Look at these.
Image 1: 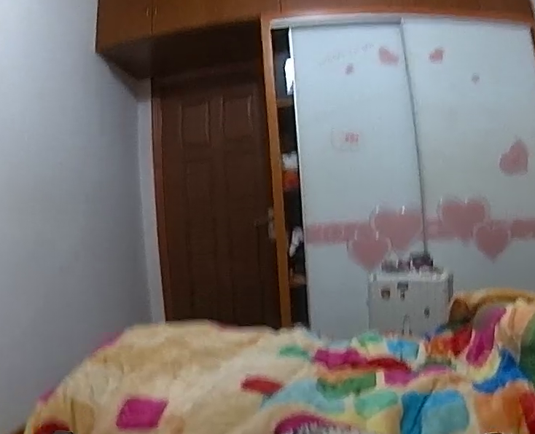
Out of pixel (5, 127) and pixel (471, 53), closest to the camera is pixel (5, 127).
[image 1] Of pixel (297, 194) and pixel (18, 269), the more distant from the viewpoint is pixel (297, 194).
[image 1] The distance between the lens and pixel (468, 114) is 2.18 m.
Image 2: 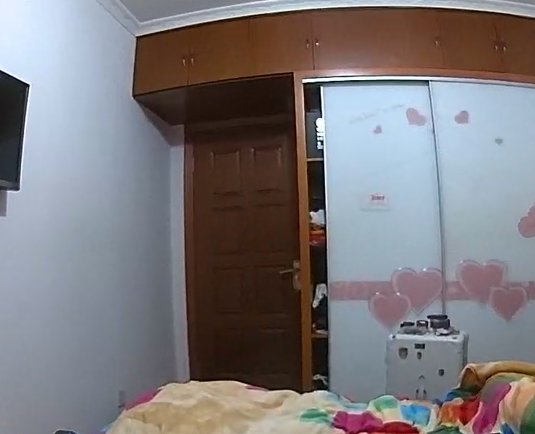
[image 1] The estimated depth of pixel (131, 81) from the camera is 3.08 m.
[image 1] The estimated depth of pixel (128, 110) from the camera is 2.97 m.
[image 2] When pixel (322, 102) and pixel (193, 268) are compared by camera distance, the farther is pixel (193, 268).
